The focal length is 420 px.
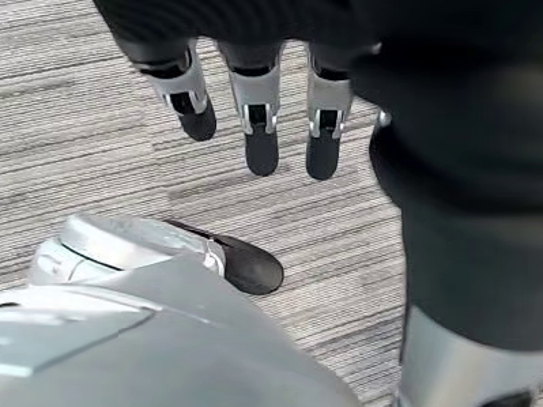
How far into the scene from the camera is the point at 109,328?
0.325 feet

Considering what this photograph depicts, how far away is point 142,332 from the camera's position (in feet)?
0.33

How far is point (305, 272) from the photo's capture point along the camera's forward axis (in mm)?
552

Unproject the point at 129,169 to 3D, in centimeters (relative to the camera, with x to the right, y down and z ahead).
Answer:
(-17.2, -4.0, 54.3)

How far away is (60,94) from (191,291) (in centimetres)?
46.0

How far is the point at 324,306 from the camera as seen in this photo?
0.55 metres

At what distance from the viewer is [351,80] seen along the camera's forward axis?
0.07 metres

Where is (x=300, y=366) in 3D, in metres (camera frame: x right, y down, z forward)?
(0.008, 0.044, 0.112)

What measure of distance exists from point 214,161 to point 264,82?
401mm

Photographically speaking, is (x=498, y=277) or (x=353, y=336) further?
(x=353, y=336)

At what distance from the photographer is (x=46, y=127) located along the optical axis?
0.54 meters

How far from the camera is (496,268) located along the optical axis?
0.06m

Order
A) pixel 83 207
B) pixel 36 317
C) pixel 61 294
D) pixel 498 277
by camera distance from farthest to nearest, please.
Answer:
1. pixel 83 207
2. pixel 61 294
3. pixel 36 317
4. pixel 498 277

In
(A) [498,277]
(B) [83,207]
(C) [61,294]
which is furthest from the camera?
(B) [83,207]

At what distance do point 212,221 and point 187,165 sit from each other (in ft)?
0.25

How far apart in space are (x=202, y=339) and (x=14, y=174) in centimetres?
50.9

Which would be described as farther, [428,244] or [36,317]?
[36,317]

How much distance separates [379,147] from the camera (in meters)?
0.07

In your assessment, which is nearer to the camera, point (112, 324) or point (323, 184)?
point (112, 324)

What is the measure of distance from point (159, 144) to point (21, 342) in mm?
487

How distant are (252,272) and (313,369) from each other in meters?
0.42

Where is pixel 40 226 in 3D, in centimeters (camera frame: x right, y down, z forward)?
(-27.1, 2.9, 52.5)

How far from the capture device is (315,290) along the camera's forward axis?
21.69 inches
